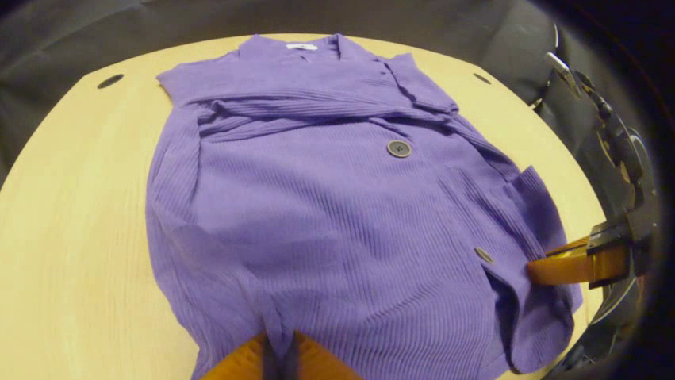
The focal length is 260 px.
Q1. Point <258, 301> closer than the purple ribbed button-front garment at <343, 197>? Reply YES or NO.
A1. YES

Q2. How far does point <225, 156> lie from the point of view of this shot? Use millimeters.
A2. Point <225, 156> appears at a camera distance of 194 millimeters.

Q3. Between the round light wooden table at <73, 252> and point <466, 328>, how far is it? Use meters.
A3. Straight-line distance, point <466, 328> to the round light wooden table at <73, 252>: 0.327 meters.

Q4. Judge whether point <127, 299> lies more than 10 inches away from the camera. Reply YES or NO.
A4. NO

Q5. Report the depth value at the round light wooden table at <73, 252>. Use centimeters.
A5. The round light wooden table at <73, 252> appears at a camera distance of 12.0 centimeters.

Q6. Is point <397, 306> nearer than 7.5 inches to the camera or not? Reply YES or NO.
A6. YES

